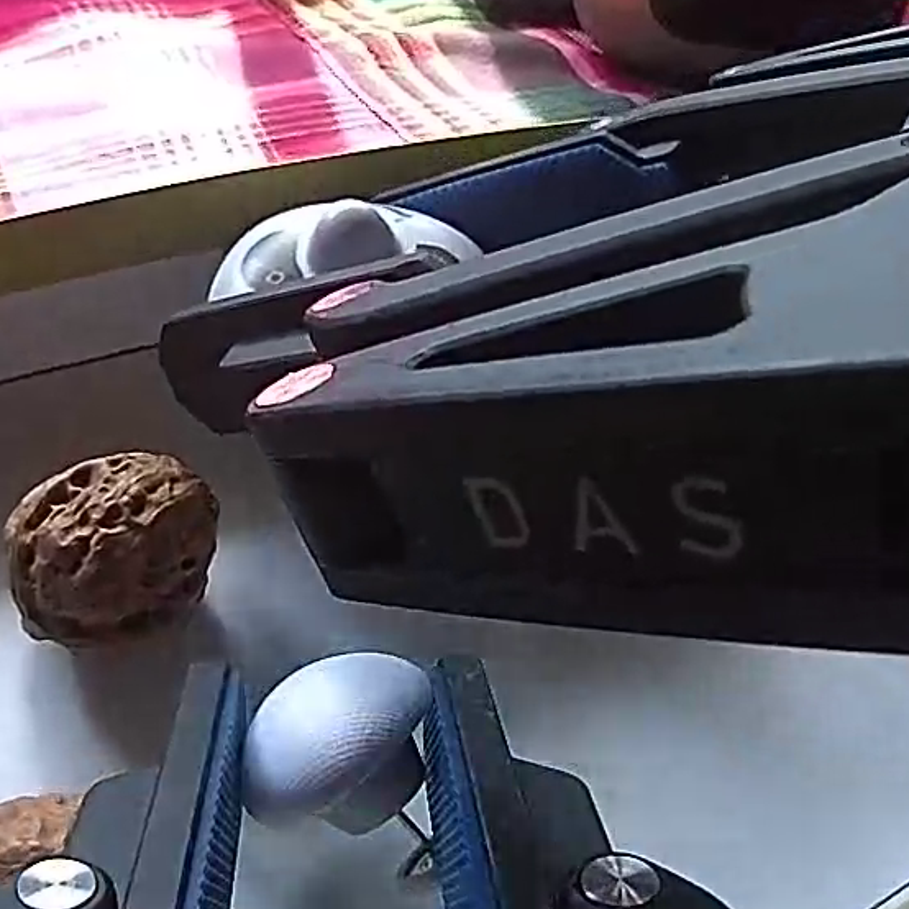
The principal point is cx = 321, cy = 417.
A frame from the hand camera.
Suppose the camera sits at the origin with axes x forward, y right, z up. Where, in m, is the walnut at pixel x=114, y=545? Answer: [0.126, -0.027, -0.014]
